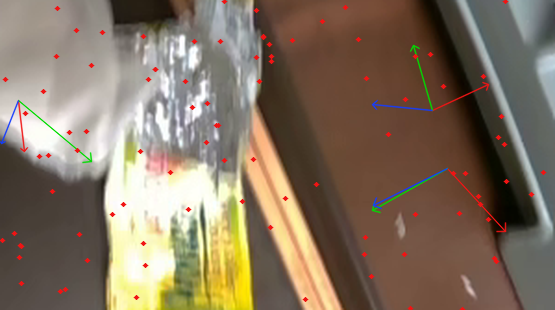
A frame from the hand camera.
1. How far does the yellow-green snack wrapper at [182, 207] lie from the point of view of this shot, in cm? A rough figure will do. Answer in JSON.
{"result_cm": 23}
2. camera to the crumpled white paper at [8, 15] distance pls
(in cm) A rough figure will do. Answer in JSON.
{"result_cm": 21}
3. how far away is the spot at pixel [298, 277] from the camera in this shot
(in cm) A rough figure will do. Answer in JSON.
{"result_cm": 25}
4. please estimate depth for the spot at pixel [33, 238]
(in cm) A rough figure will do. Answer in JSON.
{"result_cm": 22}
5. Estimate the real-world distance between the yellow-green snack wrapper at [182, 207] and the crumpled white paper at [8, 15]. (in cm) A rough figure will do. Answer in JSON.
{"result_cm": 9}
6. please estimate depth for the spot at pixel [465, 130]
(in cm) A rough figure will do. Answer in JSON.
{"result_cm": 30}
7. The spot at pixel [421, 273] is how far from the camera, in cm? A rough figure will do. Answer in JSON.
{"result_cm": 28}
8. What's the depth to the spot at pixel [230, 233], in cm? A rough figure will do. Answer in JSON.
{"result_cm": 23}
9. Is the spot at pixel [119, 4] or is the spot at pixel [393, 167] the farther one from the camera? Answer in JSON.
{"result": "spot at pixel [393, 167]"}
